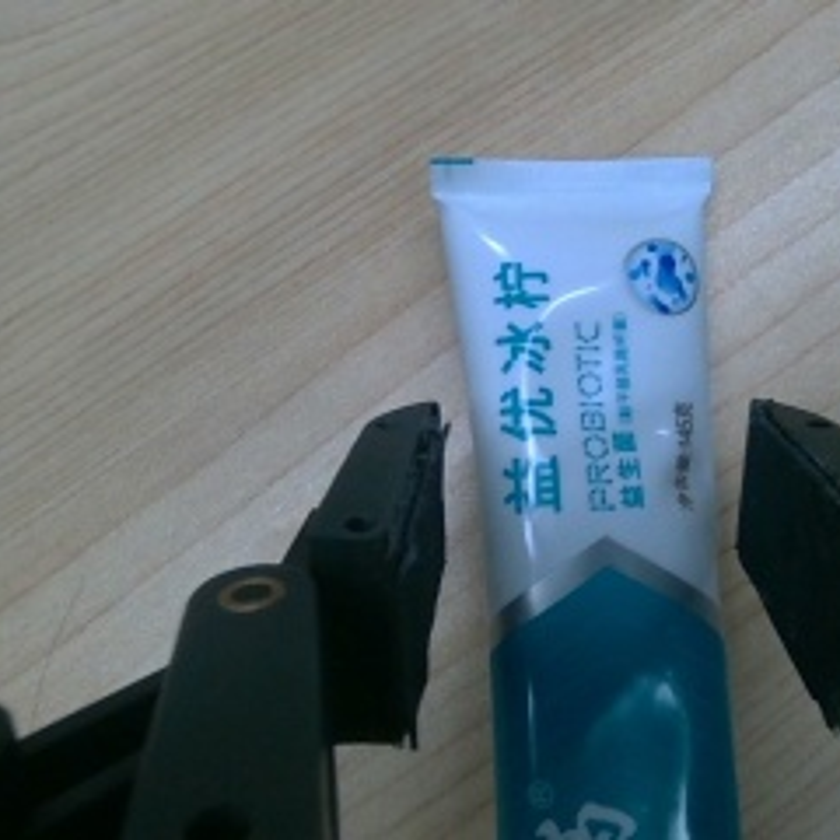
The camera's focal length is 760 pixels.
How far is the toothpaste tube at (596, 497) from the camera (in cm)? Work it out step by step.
Actual size ≈ 3.4 cm
Endpoints: (482, 503), (712, 492)
Size in pixels = √((712 - 482)² + (503 - 492)²) = 230 px
Depth = focal length × actual size / size in pixels = 760 × 3.4 / 230 = 11.2 cm
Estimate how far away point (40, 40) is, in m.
0.147
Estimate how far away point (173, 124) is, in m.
0.142
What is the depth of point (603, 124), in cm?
13.5
